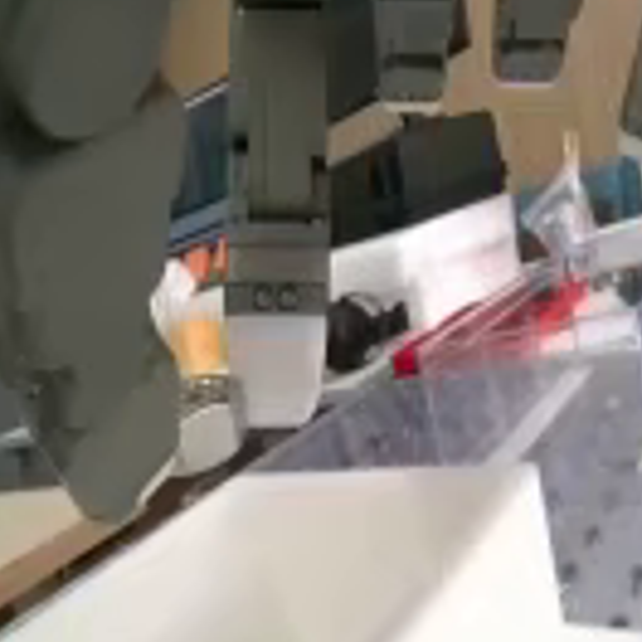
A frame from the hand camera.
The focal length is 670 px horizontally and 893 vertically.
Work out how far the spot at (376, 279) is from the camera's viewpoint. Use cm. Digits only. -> 123.0
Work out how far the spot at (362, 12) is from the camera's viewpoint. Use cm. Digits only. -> 148.2
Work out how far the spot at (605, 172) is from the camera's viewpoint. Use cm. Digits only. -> 253.5
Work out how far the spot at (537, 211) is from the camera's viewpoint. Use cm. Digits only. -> 117.3
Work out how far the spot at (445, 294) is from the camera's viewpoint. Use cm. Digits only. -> 122.6
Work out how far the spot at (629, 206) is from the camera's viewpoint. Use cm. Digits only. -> 237.0
